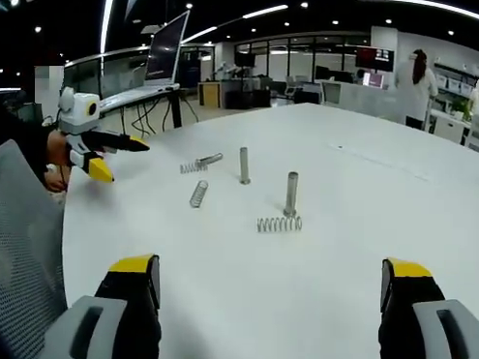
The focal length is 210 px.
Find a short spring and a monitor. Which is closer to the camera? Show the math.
Short spring: pixel (265, 224), depth ~ 24.1 cm
Monitor: pixel (163, 61), depth ~ 55.6 cm
Depths: 24.1 < 55.6
Answer: short spring
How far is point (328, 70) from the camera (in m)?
4.734
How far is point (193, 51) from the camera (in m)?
5.441
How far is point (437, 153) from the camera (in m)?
0.502
